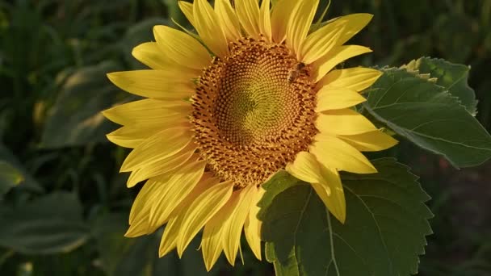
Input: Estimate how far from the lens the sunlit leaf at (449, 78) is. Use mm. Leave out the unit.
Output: 753
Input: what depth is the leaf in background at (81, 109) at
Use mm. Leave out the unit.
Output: 1032
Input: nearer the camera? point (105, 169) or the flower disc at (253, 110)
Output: flower disc at (253, 110)
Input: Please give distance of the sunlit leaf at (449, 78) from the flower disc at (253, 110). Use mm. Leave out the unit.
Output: 138
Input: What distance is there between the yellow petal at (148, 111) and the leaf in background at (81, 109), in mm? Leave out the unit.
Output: 321
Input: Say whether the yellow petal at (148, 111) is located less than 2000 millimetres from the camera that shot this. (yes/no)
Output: yes
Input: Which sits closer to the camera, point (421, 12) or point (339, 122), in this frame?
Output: point (339, 122)
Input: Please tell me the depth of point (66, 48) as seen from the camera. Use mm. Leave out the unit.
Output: 1152
